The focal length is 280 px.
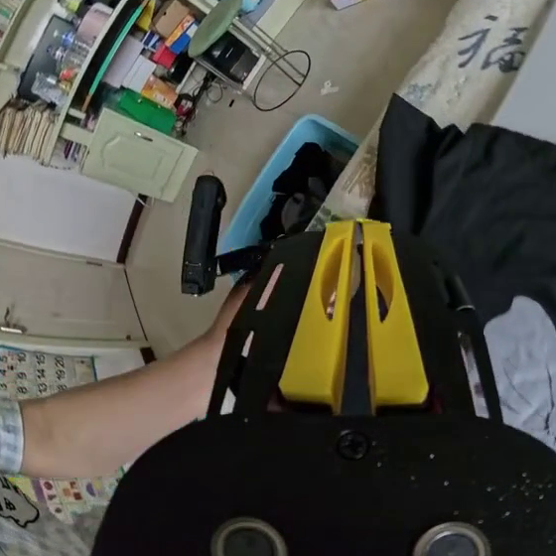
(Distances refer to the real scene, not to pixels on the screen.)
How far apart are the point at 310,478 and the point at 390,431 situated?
18 millimetres

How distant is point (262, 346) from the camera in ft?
0.253

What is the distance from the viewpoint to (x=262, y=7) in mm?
1312

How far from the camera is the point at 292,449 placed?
0.051 m

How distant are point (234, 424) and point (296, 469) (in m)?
0.016

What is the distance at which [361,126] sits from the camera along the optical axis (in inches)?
40.98

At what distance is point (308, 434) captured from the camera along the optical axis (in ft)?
0.171

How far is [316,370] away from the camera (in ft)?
0.224

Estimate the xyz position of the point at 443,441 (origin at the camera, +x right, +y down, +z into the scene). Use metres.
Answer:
(0.029, 0.033, 0.043)

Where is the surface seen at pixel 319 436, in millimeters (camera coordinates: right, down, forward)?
(6, 31, 51)

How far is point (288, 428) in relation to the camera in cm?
5.4

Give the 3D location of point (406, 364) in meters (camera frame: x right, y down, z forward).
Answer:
(0.030, 0.022, 0.063)

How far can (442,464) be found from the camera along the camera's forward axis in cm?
4.1

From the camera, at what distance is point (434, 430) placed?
1.79 inches
